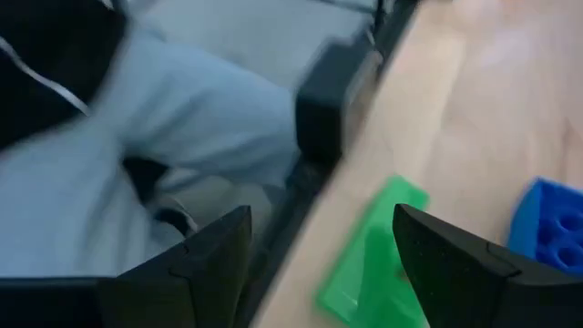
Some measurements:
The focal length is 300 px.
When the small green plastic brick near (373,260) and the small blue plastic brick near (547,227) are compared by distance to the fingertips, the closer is the small green plastic brick.
